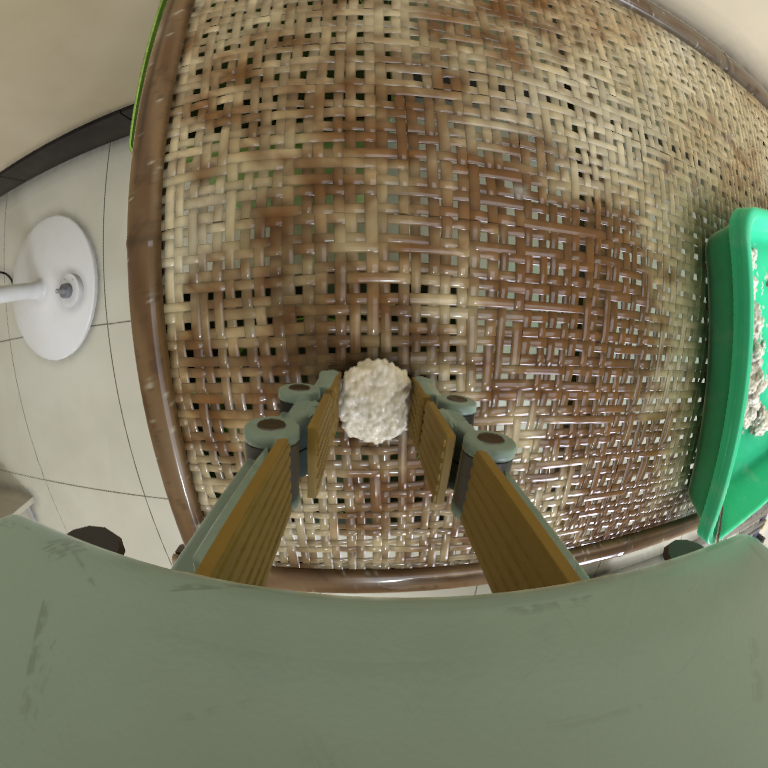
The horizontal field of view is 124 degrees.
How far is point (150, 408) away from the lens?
0.716ft

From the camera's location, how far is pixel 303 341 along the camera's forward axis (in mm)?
223

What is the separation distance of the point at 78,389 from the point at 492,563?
877 millimetres

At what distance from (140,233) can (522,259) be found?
0.850 ft

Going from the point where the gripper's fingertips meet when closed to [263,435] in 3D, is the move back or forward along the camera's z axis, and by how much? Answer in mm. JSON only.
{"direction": "back", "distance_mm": 84}

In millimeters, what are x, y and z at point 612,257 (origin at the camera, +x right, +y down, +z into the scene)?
(173, -96, 217)

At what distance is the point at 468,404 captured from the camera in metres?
0.170

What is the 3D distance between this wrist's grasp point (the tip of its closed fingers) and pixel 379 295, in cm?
7.4

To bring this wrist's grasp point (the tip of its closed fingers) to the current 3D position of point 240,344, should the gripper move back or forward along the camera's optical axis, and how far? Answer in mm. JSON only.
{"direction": "forward", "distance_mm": 21}

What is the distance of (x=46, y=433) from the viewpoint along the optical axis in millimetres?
612

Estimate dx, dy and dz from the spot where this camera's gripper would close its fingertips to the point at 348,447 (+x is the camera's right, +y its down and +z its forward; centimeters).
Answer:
(-2.0, 2.9, 4.6)

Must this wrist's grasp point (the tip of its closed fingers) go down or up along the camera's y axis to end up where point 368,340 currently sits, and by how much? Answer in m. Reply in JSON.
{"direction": "up", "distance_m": 0.043}

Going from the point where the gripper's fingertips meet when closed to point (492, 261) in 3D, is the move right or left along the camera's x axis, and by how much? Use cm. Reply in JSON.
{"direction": "right", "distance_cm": 7.6}

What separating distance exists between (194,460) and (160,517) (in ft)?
2.118

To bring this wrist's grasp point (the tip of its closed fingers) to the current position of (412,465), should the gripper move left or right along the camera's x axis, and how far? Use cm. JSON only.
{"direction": "right", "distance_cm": 2.5}

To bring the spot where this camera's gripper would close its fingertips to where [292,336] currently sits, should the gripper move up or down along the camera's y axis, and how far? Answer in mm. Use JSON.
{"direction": "up", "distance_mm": 46}

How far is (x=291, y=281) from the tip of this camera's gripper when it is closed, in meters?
0.097

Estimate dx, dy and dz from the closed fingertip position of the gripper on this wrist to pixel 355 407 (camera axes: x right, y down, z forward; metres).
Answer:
(-0.012, -0.001, 0.014)

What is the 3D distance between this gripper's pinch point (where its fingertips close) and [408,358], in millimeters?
49

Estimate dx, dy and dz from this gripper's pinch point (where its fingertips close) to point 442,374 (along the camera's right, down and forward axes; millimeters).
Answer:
(44, -22, 35)
